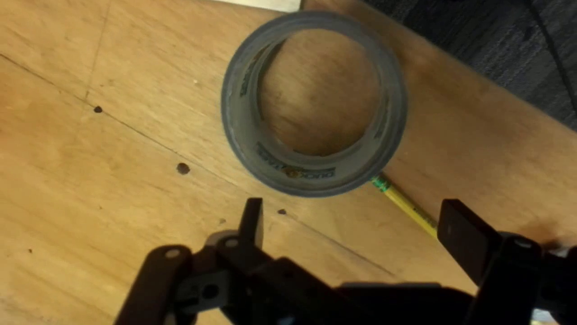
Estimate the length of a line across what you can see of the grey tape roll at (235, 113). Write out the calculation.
Physical size ≈ 8.8 cm
Opposite edges: (221, 104), (407, 104)
Size in pixels = 407 - 221 = 186 px
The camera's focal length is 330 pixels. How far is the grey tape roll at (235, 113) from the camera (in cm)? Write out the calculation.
Distance from the camera = focal length · physical size / size in pixels = 330 · 8.8 / 186 = 15.6 cm
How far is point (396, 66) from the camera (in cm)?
14.5
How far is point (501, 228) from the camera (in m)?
0.219
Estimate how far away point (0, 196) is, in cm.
27.4
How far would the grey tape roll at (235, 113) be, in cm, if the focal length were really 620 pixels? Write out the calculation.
Distance from the camera = focal length · physical size / size in pixels = 620 · 8.8 / 186 = 29.3 cm
